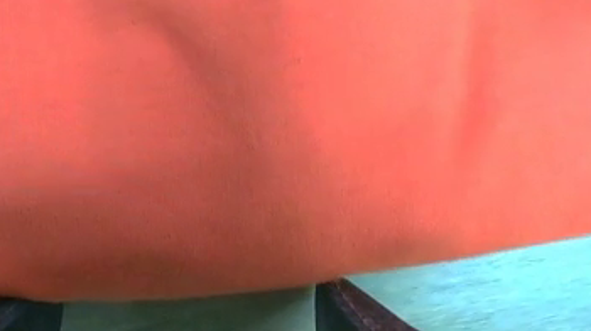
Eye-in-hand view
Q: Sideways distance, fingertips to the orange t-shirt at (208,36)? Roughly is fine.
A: Right: 5 mm.
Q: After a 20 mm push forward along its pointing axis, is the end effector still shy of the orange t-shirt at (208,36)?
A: Yes.
